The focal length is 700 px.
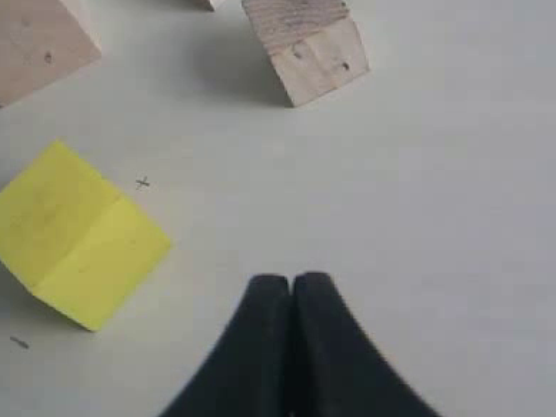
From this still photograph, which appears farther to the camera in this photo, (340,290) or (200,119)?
(200,119)

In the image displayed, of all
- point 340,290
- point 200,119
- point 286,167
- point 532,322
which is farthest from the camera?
point 200,119

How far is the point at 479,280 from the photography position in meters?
0.328

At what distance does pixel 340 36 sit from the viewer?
0.364m

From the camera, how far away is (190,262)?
38.0 cm

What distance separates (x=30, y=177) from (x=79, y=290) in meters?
0.062

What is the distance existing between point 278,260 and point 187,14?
0.199 meters

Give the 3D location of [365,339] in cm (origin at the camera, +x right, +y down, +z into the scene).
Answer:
(1.2, 1.7, 9.7)

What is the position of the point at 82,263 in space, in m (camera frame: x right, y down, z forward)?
(-0.090, 0.025, 0.330)

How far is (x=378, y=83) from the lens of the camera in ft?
1.298

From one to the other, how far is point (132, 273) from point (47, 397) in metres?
0.074

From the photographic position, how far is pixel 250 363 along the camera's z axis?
9.0 centimetres

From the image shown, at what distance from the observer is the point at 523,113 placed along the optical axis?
1.181ft

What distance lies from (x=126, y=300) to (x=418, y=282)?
0.153 meters

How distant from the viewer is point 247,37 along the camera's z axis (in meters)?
0.442

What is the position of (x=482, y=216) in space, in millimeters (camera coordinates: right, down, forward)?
(98, 4, 342)

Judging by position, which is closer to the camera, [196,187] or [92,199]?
[92,199]

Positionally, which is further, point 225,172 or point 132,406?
point 225,172

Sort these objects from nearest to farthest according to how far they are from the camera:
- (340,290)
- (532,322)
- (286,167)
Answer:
1. (532,322)
2. (340,290)
3. (286,167)

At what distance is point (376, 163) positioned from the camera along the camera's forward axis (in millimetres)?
372

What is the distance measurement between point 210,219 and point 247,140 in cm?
5.1

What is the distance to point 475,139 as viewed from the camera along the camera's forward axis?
1.185ft

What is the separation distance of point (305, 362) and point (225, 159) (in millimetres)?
314
